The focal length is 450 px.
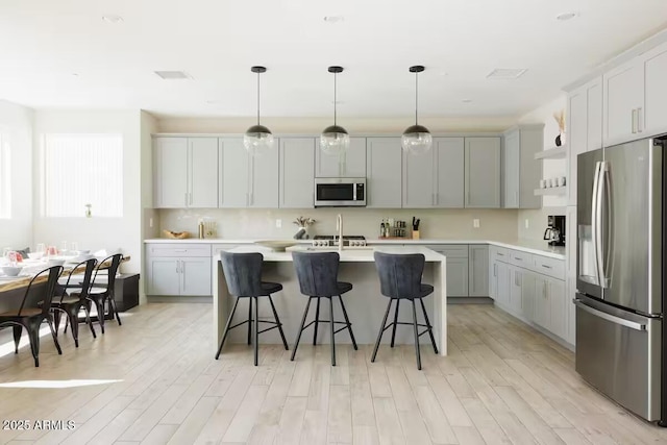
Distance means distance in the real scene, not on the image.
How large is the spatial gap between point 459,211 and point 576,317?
142 inches

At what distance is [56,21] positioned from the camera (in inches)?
136

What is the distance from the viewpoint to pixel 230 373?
143 inches

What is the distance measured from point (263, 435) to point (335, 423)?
0.44 metres

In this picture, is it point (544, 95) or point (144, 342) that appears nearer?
point (144, 342)

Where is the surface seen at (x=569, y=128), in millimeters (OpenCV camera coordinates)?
(2115, -840, 4043)

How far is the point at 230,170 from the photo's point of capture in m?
6.70

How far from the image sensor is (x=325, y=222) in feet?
23.0

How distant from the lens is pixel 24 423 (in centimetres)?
275

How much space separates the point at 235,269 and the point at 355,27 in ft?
7.25

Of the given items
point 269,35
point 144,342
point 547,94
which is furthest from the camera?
point 547,94

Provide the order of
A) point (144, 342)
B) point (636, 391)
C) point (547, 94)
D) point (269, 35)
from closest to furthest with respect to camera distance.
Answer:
point (636, 391) → point (269, 35) → point (144, 342) → point (547, 94)

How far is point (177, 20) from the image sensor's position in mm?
3434

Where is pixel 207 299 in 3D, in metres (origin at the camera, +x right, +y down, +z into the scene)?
(-1.82, 1.12, 6.53)

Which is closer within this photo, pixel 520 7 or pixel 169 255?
pixel 520 7

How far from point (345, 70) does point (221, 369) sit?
10.1 ft

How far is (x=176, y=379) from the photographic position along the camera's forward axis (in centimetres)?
349

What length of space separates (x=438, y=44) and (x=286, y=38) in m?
1.30

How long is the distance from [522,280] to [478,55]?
101 inches

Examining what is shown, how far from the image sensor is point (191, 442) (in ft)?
8.24

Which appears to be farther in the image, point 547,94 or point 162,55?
point 547,94

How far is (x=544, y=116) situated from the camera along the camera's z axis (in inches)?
240

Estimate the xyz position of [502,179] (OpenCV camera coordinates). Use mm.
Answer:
(2488, -628, 6629)
